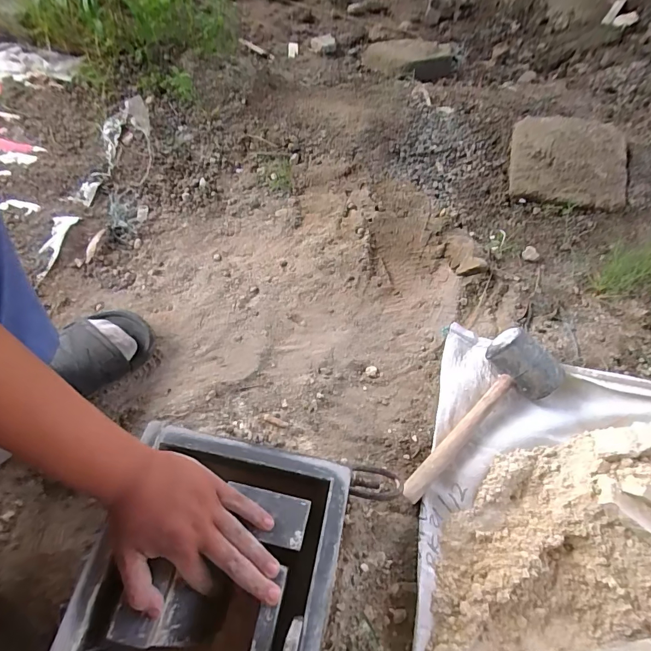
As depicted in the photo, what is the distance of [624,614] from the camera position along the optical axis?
0.458 m

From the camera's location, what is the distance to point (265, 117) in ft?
2.699

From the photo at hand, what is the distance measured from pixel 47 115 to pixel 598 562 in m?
1.203

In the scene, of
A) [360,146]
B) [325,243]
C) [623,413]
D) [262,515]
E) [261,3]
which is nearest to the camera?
[262,515]

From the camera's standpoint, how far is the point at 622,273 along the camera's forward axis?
0.661 m

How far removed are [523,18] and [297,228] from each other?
4.909 ft

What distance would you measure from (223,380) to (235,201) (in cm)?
36.8

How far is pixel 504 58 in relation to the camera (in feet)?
4.319

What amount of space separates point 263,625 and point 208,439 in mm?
190

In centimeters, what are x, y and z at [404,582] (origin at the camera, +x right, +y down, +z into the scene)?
(9.9, 32.6, 48.8)

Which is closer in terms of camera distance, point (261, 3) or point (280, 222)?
point (280, 222)

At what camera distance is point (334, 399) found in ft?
1.958

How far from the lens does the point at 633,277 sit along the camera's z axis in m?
0.658

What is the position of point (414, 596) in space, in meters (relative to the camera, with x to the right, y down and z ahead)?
(0.112, 0.338, 0.481)

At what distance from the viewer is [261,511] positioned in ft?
1.329

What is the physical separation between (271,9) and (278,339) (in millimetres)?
1411

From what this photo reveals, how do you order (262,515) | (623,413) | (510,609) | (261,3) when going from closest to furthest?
(262,515)
(510,609)
(623,413)
(261,3)

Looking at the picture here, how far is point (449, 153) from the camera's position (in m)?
0.846

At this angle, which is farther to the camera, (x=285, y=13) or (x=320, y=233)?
(x=285, y=13)

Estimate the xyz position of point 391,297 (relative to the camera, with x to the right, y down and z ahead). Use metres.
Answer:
(0.116, -0.049, 0.684)

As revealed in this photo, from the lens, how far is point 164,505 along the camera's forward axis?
0.376m

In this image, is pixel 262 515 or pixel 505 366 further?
pixel 505 366

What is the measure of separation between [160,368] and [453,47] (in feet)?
4.795
